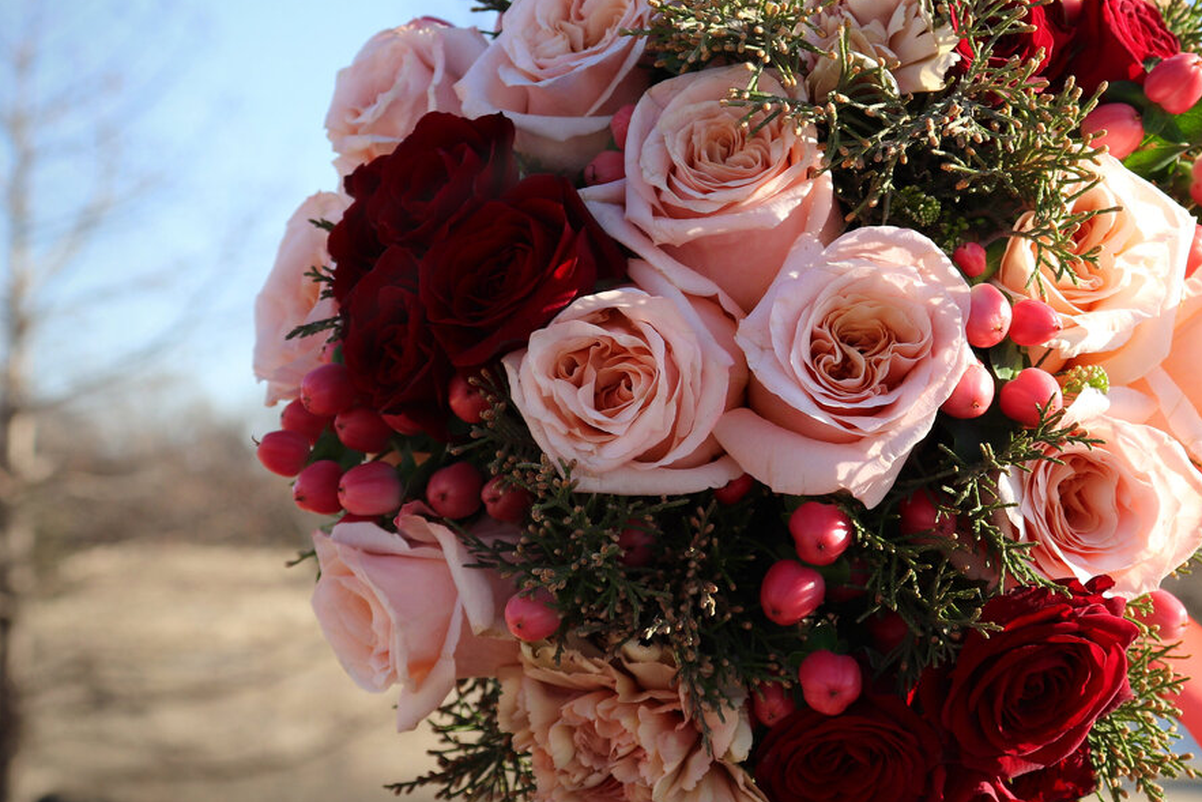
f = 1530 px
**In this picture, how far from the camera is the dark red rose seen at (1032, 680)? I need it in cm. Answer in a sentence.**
The z-distance from the camera to the dark red rose seen at (1032, 680) is 36.2 cm.

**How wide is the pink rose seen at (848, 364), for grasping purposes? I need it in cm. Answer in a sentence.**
The span of the pink rose seen at (848, 364) from edge to edge is 4.8 cm.

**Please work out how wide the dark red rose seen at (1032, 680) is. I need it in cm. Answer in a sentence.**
The breadth of the dark red rose seen at (1032, 680) is about 4.9 cm.

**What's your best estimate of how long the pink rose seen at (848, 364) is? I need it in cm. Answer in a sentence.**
At its longest, the pink rose seen at (848, 364) measures roughly 6.8 cm.

